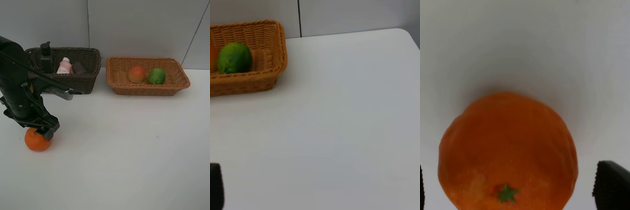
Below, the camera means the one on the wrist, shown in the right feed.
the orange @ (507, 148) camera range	0.125m
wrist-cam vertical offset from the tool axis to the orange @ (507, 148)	0.009m up
